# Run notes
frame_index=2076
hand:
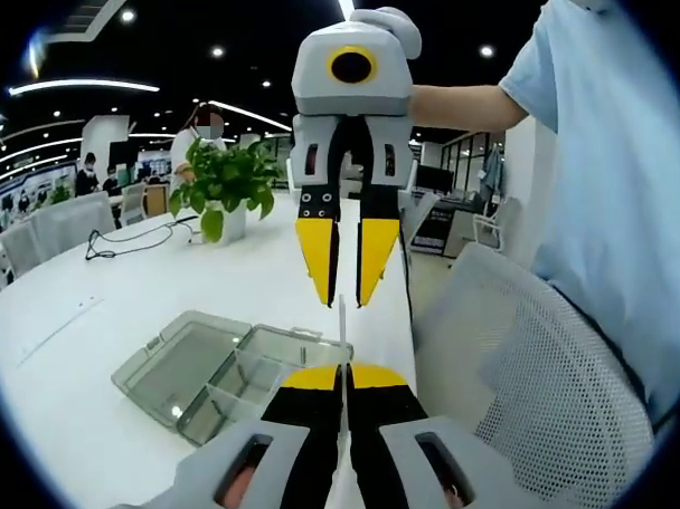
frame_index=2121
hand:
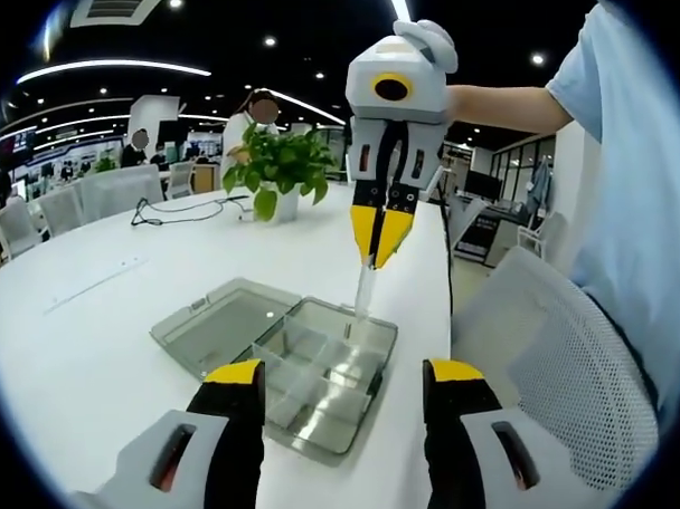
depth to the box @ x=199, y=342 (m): 0.200
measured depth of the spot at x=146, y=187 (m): 0.809
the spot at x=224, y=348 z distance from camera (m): 0.199
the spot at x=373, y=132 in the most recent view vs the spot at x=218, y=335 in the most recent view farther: spot at x=218, y=335 in the most recent view
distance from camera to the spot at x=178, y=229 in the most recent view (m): 0.555
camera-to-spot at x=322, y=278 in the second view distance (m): 0.420
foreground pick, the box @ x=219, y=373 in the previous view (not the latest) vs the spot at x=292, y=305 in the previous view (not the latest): box @ x=219, y=373 in the previous view (not the latest)
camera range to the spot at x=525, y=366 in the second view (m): 0.179
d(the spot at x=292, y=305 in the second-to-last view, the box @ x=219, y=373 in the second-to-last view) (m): 0.203
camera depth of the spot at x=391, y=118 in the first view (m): 0.140
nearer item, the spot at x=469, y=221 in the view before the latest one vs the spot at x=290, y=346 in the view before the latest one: spot at x=290, y=346 in the view before the latest one
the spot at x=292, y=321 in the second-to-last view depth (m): 0.336
